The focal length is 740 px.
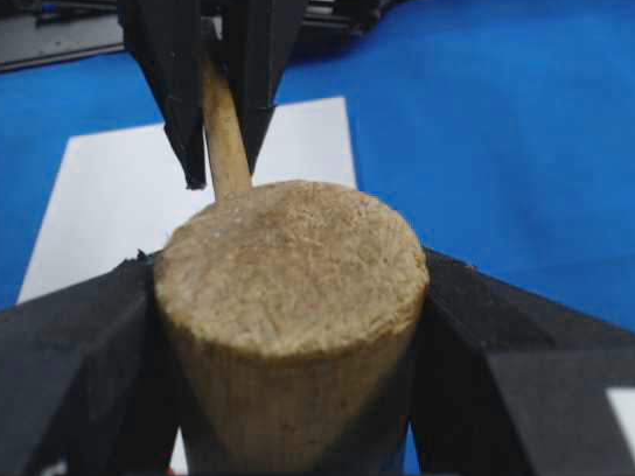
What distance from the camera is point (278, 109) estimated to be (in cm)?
56.6

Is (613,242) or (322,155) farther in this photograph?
(322,155)

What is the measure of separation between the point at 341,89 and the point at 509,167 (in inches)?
6.13

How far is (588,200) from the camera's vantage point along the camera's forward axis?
18.10 inches

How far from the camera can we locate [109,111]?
60.4cm

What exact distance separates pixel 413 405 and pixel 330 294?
0.129ft

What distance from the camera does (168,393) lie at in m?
0.129

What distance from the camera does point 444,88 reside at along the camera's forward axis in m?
0.563

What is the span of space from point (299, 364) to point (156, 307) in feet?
0.098

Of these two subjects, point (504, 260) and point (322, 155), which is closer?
point (504, 260)

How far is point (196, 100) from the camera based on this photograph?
22.9cm

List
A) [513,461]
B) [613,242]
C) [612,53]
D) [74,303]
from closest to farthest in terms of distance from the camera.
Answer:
1. [513,461]
2. [74,303]
3. [613,242]
4. [612,53]

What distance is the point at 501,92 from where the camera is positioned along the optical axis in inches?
21.63

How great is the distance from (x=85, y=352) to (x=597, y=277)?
37.3 cm

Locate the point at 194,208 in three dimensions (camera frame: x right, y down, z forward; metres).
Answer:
(-0.083, -0.020, 0.496)

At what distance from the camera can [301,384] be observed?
0.104m

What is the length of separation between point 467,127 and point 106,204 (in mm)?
258

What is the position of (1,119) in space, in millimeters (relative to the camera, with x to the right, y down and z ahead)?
(-268, -101, 619)

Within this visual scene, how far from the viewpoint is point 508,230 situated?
450 mm

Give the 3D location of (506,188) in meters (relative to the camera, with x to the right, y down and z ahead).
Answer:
(0.120, -0.032, 0.477)

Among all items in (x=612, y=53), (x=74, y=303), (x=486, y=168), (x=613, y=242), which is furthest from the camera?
(x=612, y=53)

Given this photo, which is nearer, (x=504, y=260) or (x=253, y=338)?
(x=253, y=338)

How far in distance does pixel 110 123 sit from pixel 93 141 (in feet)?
0.093
